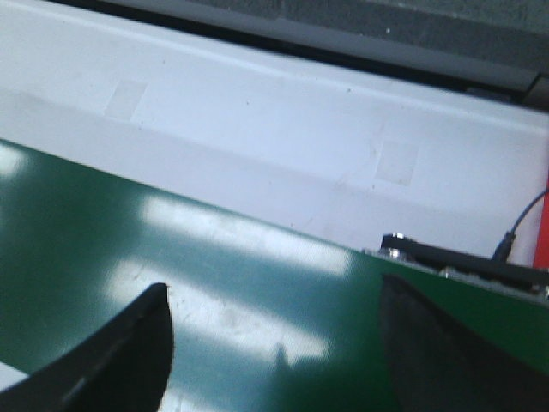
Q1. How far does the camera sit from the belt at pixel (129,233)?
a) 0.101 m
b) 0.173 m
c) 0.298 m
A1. c

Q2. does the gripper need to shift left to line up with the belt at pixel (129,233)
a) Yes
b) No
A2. a

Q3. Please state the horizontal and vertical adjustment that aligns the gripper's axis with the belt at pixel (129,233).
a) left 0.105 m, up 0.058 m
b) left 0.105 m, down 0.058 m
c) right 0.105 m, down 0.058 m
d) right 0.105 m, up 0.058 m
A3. b

